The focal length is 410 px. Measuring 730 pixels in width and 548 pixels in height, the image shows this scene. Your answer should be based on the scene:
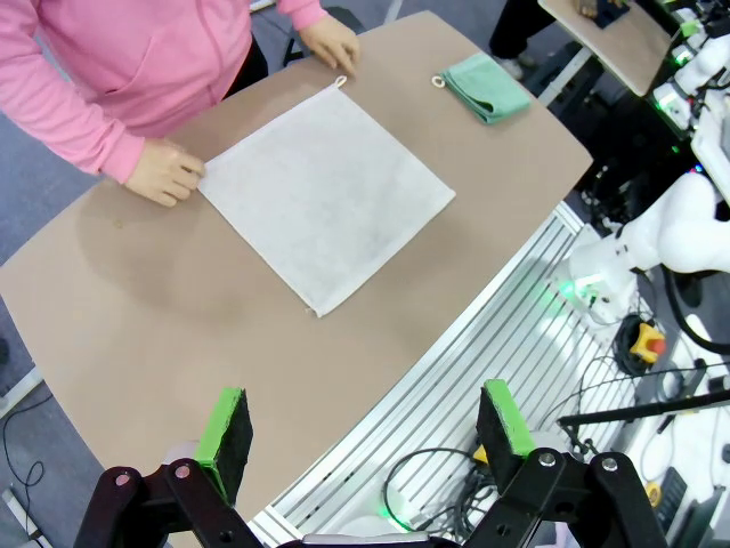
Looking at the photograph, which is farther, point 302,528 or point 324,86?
point 324,86

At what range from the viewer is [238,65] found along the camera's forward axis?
2.441 feet

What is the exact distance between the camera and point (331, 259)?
26.47 inches

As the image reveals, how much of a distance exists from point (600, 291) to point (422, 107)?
0.590 metres

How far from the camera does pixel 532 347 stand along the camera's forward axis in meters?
0.865

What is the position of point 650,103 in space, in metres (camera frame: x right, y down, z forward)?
(1.258, -0.783, 1.391)

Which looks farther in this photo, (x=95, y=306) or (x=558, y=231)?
(x=558, y=231)

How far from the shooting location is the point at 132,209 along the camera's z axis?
62.1cm

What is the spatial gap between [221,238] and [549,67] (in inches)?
89.77

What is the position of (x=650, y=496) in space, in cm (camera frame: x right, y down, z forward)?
(69.7, 52.2, 73.7)

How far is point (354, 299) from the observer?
2.166ft

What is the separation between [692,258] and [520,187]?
1.269 feet

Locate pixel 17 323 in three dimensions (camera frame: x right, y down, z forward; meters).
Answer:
(-0.578, 0.070, 0.513)

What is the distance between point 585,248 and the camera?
2.968ft

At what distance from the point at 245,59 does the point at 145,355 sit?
64.5 cm

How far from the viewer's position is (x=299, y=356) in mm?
613

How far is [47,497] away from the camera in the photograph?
108.7 cm

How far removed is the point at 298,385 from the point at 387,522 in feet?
1.025

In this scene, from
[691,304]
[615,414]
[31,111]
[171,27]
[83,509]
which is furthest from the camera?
[691,304]

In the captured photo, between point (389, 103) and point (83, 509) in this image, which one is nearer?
point (389, 103)

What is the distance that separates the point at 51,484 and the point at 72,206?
48.86 inches

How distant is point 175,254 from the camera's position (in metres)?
0.616

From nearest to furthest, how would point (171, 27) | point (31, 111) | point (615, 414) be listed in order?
1. point (31, 111)
2. point (171, 27)
3. point (615, 414)
